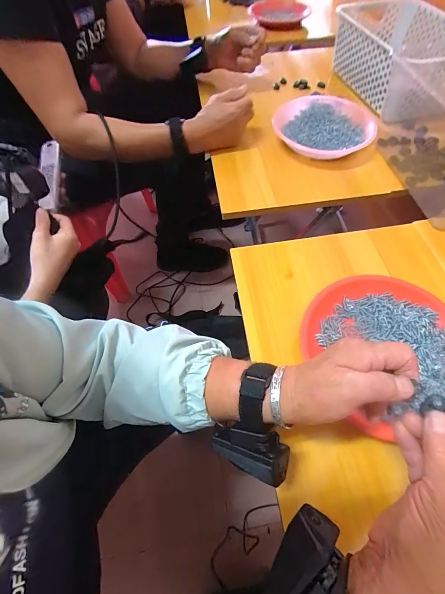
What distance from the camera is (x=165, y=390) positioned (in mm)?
270

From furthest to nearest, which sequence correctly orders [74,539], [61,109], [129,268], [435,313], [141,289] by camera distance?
1. [129,268]
2. [141,289]
3. [61,109]
4. [74,539]
5. [435,313]

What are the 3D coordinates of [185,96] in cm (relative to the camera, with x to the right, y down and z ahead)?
(-10.4, -57.6, 84.5)

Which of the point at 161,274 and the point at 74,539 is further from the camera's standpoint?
the point at 161,274

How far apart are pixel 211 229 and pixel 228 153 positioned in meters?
0.596

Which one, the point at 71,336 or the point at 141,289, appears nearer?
the point at 71,336

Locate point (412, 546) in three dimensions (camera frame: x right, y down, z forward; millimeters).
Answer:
(109, 143, 154)

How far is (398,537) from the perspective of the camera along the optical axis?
0.525ft

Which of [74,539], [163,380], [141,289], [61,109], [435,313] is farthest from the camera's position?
[141,289]

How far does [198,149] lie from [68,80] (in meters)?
0.225

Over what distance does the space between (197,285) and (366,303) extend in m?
0.714

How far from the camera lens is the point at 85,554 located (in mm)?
374

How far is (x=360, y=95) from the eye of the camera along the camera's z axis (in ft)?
2.095

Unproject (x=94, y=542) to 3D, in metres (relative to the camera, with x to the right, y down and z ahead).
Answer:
(-0.167, 0.326, 0.385)

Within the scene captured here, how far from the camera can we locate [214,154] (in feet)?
1.913

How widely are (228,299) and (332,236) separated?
0.576m

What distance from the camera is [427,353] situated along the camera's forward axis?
0.310m

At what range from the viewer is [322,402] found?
0.695 ft

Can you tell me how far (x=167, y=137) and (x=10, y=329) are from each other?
1.485 ft

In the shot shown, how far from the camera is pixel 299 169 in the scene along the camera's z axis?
1.785ft

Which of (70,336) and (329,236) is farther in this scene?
(329,236)

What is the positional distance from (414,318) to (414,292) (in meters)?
0.039

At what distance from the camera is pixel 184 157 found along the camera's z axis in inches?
23.82
